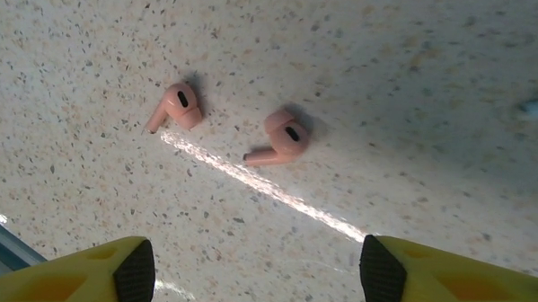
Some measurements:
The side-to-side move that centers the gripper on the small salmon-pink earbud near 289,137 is 1.3 cm to the right.
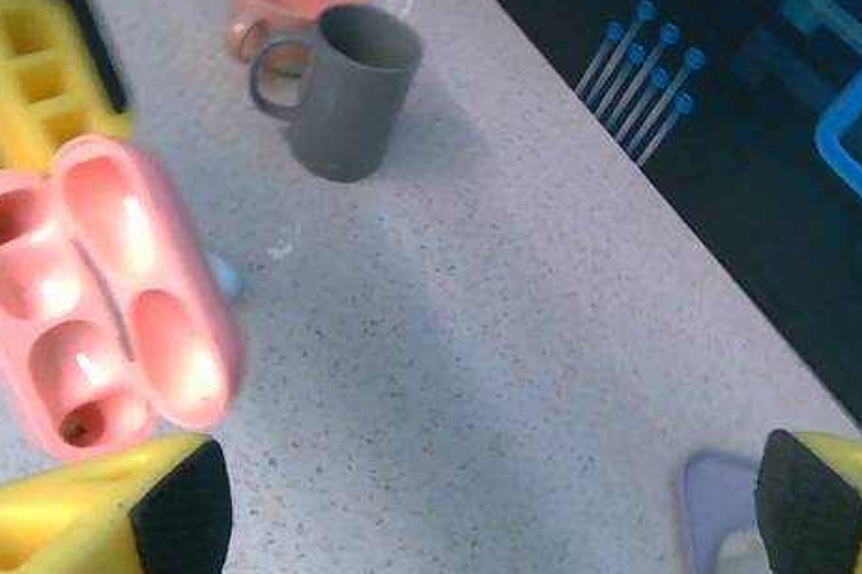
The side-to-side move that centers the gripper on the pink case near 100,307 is 7.6 cm to the left.
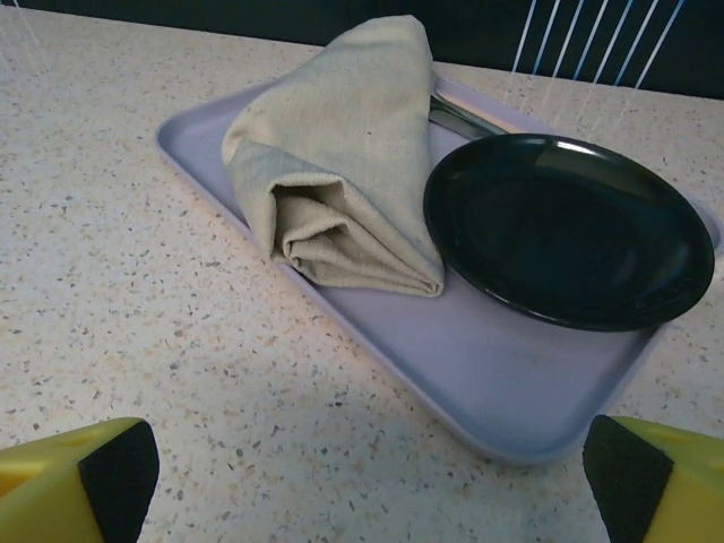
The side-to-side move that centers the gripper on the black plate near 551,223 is 10.5 cm to the right.
